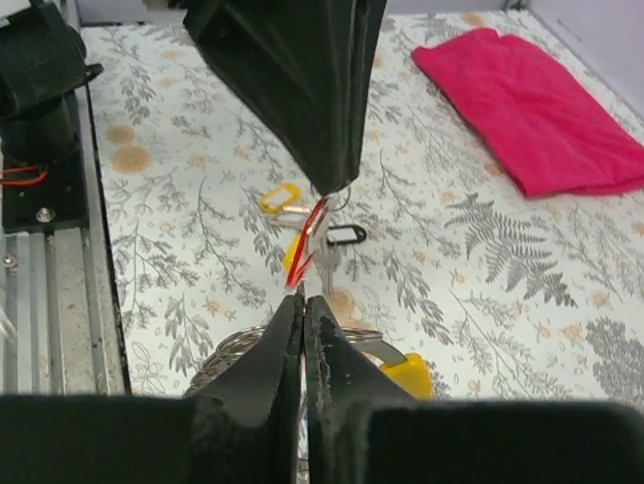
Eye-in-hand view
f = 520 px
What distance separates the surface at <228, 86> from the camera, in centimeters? 20.2 cm.
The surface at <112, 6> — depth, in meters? 0.709 m.
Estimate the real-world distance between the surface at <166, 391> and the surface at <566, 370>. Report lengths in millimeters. 334 mm.
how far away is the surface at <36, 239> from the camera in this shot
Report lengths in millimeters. 445 mm.
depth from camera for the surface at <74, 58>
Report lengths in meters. 0.421 m.
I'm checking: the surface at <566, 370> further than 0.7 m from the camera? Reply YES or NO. NO.
